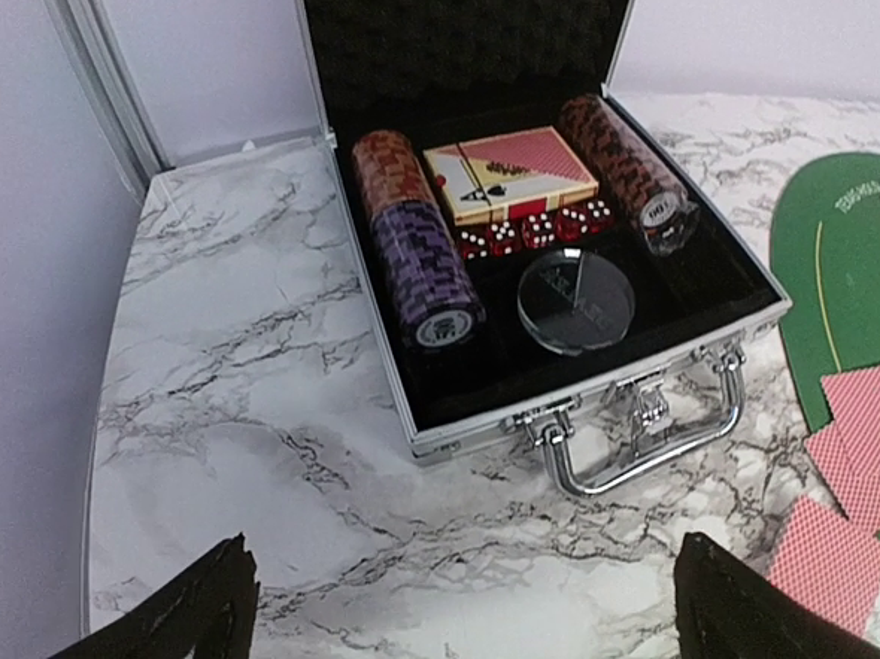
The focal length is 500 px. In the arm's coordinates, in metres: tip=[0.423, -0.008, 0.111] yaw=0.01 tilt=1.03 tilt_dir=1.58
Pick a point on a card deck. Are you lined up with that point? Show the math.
Card deck: at (509, 175)
Where the gripper would land if lowered straight down: (467, 594)
Error right in the image ≈ 0.029 m
Error up in the image ≈ 0.221 m
Image right, in the arm's axes = (cos(yaw), sin(yaw)) = (cos(0.01), sin(0.01)) = (1.000, 0.010)
Image up, in the arm's axes = (-sin(yaw), cos(yaw)) = (-0.010, 1.000)
Move = error right × image right + error up × image up = 0.029 × (1.000, 0.010) + 0.221 × (-0.010, 1.000) = (0.027, 0.221) m
New position = tip + move = (0.423, -0.008) + (0.027, 0.221) = (0.450, 0.213) m
Distance to move = √(0.027² + 0.221²) = 0.223 m
Lined up (within 0.02 m)? 0.223 ≥ 0.02, so no
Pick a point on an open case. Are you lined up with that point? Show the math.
Open case: at (598, 391)
Where the gripper would land if lowered straight down: (467, 594)
Error right in the image ≈ 0.058 m
Error up in the image ≈ 0.079 m
Image right, in the arm's axes = (cos(yaw), sin(yaw)) = (cos(0.01), sin(0.01)) = (1.000, 0.010)
Image up, in the arm's axes = (-sin(yaw), cos(yaw)) = (-0.010, 1.000)
Move = error right × image right + error up × image up = 0.058 × (1.000, 0.010) + 0.079 × (-0.010, 1.000) = (0.057, 0.080) m
New position = tip + move = (0.423, -0.008) + (0.057, 0.080) = (0.480, 0.072) m
Distance to move = √(0.057² + 0.080²) = 0.098 m
Lined up (within 0.02 m)? 0.098 ≥ 0.02, so no
